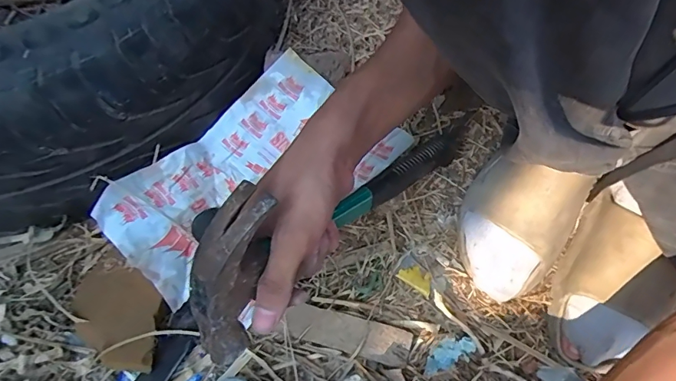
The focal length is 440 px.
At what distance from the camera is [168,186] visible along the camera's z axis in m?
0.49

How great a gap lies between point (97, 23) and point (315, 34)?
0.29m

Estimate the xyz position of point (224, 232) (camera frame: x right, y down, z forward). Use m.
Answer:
(-0.065, 0.025, 0.264)

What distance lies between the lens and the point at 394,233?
469 millimetres

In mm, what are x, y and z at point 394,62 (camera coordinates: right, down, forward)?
(45, -99, 337)

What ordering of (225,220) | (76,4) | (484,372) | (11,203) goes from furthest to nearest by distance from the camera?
1. (11,203)
2. (76,4)
3. (484,372)
4. (225,220)

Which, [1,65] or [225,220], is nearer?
[225,220]

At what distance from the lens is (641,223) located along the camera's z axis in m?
0.35

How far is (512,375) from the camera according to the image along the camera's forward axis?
38.9 cm

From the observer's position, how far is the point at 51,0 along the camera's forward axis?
0.79m

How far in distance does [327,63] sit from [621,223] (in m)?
0.38

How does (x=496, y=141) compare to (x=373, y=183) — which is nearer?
(x=373, y=183)

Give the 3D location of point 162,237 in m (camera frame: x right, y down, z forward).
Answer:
(-0.179, 0.049, 0.472)

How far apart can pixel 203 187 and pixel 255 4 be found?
224 mm

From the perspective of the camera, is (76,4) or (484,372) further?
(76,4)

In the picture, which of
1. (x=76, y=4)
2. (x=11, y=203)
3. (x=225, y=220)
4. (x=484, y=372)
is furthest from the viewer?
(x=11, y=203)

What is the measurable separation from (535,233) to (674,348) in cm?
18.6

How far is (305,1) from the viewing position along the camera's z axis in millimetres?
674

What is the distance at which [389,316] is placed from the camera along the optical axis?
432mm

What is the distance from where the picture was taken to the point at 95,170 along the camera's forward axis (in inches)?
18.72

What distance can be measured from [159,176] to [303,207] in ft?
0.88

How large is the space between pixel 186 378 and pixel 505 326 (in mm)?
311

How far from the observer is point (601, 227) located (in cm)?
38.8
